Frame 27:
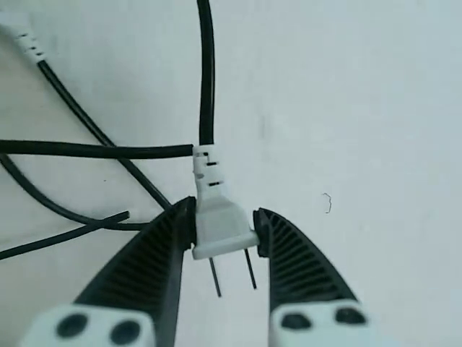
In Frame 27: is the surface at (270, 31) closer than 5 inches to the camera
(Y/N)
N
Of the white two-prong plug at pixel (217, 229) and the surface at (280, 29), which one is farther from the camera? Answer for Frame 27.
the surface at (280, 29)
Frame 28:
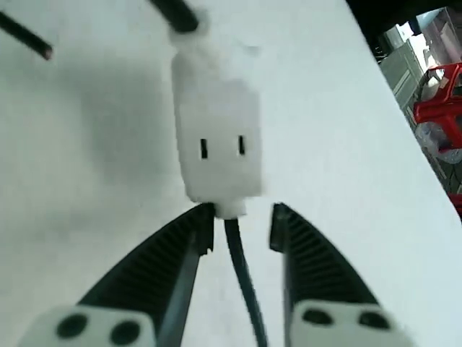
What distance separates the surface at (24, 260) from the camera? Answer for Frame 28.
approx. 4.7 inches
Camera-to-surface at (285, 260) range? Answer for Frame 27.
approx. 3.9 inches
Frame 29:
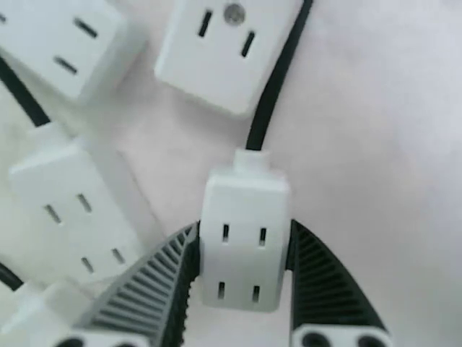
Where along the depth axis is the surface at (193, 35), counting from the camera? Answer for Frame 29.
approx. 3.4 inches
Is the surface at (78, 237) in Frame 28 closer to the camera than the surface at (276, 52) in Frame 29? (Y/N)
N
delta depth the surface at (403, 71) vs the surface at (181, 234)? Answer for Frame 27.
approx. 3.8 inches
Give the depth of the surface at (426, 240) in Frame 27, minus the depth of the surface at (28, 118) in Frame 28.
4.4 inches
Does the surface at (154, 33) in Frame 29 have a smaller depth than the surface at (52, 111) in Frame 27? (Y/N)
Y
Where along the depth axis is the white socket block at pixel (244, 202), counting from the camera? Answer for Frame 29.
approx. 3.9 inches
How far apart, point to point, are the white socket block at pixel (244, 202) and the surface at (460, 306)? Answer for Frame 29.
approx. 4.2 inches
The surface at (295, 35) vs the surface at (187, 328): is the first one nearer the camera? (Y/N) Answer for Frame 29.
Y
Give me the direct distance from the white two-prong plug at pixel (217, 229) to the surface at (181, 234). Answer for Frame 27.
approx. 0.5 inches
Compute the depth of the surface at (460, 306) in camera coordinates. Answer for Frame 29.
approx. 5.3 inches
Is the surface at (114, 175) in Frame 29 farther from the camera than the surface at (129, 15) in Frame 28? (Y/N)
N
